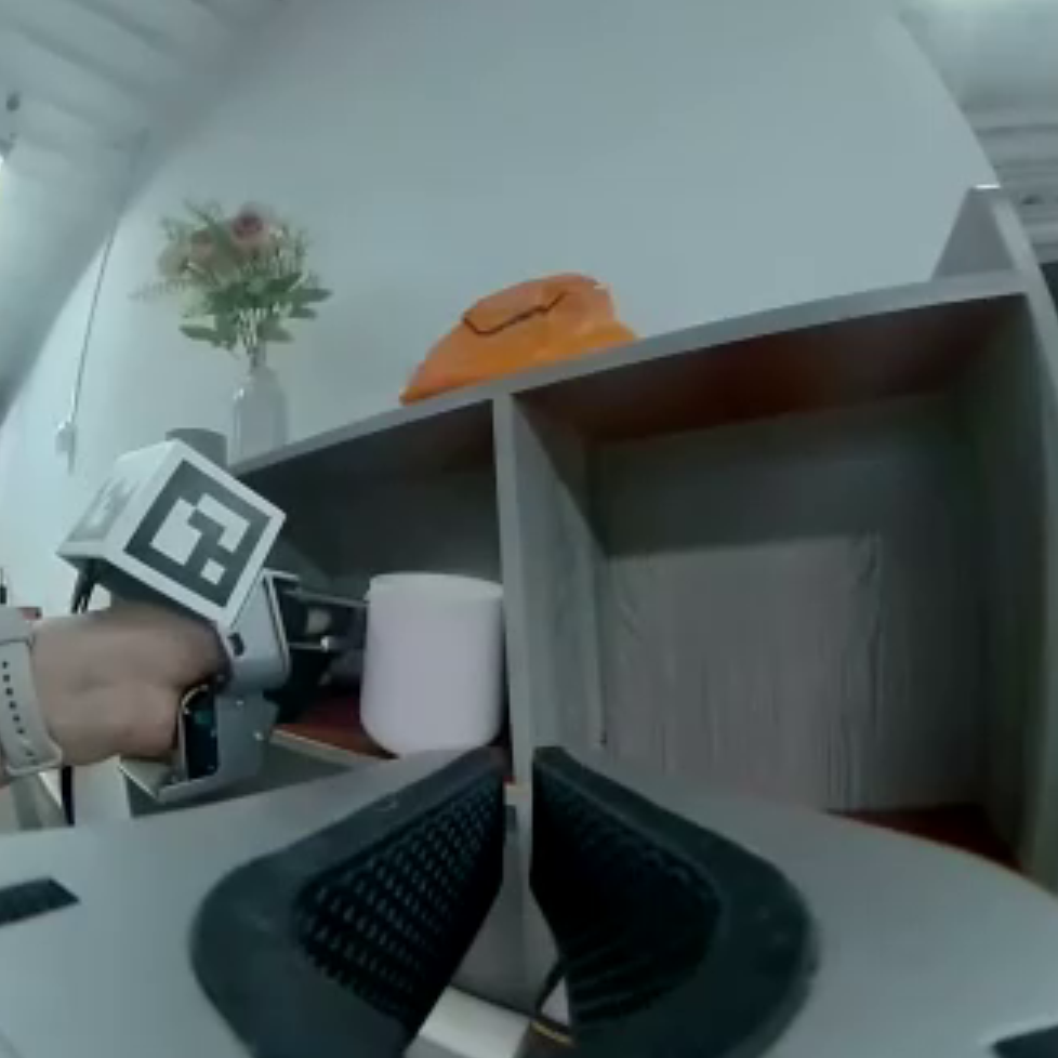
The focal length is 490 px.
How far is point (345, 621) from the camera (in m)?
0.267
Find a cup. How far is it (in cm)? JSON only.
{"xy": [433, 627], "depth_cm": 23.3}
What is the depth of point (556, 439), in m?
0.292
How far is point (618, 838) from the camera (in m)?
0.074
